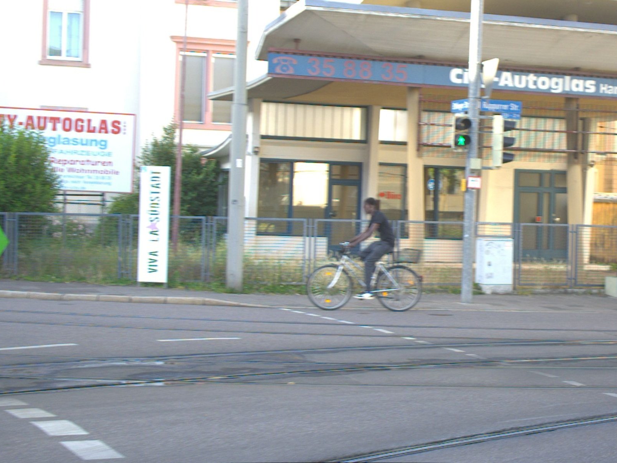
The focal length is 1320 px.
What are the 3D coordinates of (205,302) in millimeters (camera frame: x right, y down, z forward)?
(-1629, 1118, 20979)

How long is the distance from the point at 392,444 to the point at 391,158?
27.7 metres

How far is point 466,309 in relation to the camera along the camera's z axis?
21138mm

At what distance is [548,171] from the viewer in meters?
37.6

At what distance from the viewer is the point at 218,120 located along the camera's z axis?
139ft

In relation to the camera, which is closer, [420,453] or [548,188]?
[420,453]

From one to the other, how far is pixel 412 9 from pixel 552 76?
9.69 feet

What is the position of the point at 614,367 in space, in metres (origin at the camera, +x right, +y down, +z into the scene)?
(3.09, 1.36, 13.32)

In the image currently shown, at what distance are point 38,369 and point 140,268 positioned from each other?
1183 cm

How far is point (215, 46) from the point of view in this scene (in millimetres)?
42187

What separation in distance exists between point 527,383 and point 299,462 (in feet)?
14.7

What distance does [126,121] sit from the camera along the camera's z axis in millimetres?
34214

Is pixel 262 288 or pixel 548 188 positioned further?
pixel 548 188

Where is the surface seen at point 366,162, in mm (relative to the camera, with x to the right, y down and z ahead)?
(1583, -1861, 35797)

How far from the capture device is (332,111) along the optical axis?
116 ft

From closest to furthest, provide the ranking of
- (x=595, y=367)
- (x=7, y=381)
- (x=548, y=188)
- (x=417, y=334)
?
(x=7, y=381), (x=595, y=367), (x=417, y=334), (x=548, y=188)

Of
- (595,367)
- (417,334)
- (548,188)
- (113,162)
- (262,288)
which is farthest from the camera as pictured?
(548,188)

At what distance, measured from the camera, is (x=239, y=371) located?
12.1 metres

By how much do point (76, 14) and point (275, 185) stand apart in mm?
8961

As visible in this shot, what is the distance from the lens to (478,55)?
2448 cm

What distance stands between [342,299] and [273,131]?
593 inches

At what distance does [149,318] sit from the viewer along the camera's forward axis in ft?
56.1

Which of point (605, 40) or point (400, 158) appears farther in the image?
point (400, 158)
